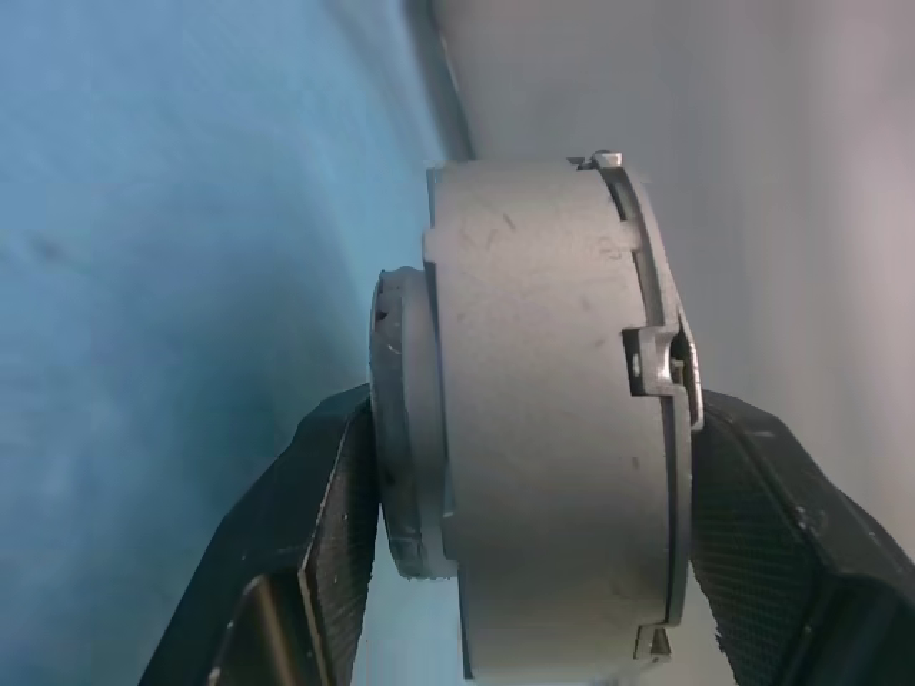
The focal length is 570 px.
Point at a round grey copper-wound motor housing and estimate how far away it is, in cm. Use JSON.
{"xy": [538, 400], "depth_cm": 7.3}
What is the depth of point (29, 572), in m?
0.077
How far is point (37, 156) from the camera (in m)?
0.097
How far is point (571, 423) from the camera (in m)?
0.072
